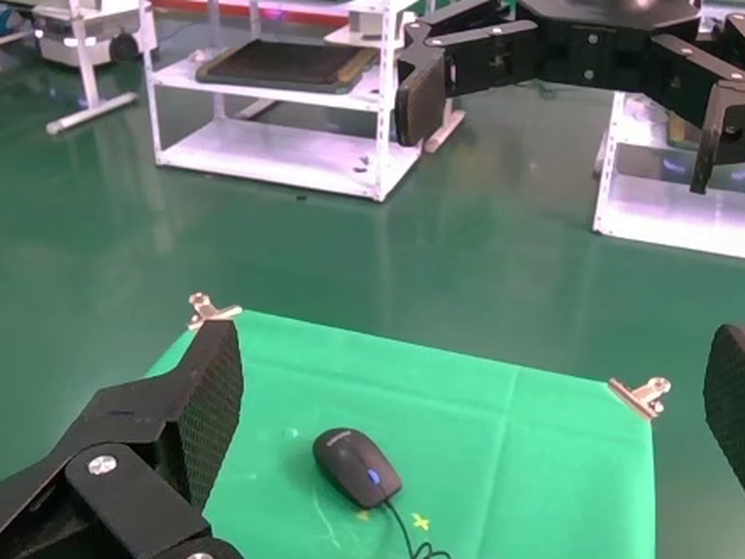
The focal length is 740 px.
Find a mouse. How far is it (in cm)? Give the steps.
Location: (354, 464)
Edges: (335, 486), (376, 445)
Apparent size = √((376 − 335)² + (486 − 445)²) = 58 px
True size ≈ 5.8 cm
Distance from the camera = focal length × true size / apparent size = 740 × 5.8 / 58 = 74.0 cm
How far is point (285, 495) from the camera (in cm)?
75.6
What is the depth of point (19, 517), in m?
0.098
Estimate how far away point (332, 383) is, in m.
0.903
